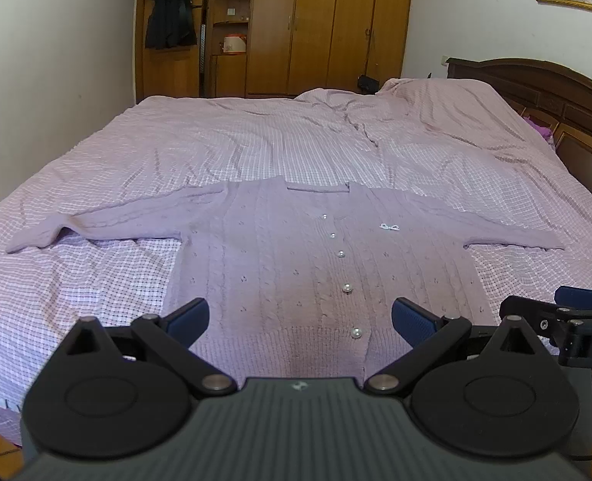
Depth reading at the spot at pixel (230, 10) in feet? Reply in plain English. Roughly 7.8 feet from the viewpoint.
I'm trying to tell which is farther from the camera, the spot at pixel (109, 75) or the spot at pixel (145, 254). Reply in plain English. The spot at pixel (109, 75) is more distant.
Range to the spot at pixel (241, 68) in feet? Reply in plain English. Its depth is about 8.1 feet.
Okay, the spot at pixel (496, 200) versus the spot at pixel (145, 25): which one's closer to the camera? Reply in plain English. The closer one is the spot at pixel (496, 200).
